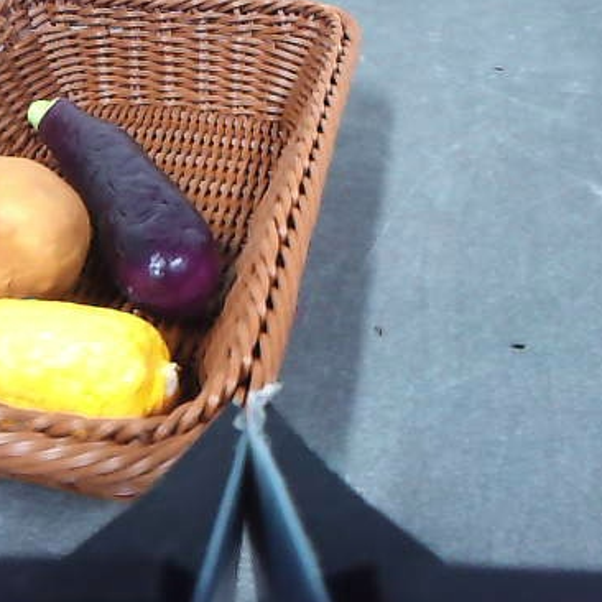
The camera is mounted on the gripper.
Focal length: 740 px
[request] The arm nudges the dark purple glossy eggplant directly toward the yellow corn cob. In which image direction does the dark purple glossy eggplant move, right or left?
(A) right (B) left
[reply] (B) left
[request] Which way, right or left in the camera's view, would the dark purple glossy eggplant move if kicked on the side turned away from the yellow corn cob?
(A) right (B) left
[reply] (B) left
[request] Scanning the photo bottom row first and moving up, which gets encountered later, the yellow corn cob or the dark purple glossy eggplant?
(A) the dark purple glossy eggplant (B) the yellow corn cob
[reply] (A) the dark purple glossy eggplant
